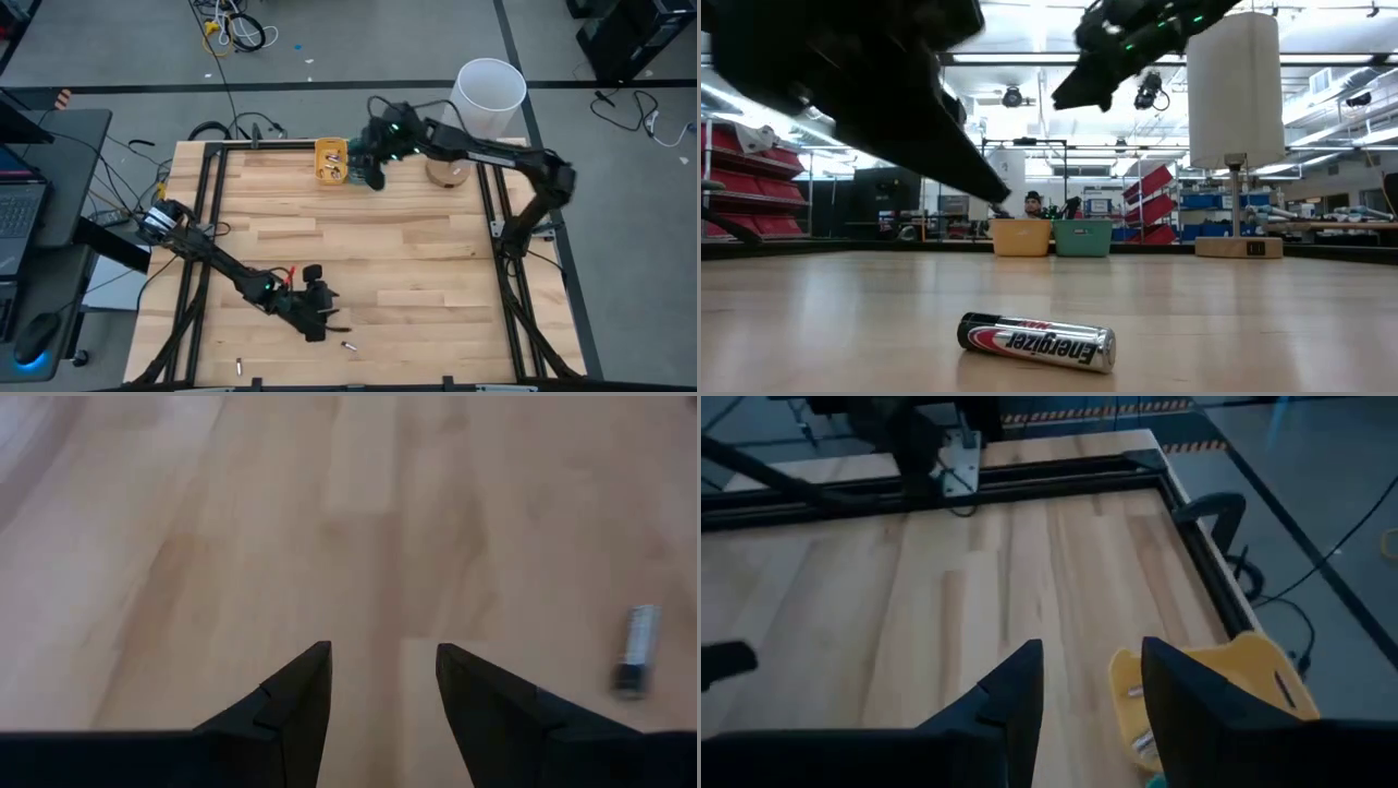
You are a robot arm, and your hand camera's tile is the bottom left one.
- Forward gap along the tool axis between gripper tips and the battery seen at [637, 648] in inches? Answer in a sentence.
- The fingertips would come level with the battery seen at [637, 648] after a forward move of 1.6 inches.
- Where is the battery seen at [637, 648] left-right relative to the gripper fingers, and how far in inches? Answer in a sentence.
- To be in line with the battery seen at [637, 648], the fingertips should slide 4.6 inches right.
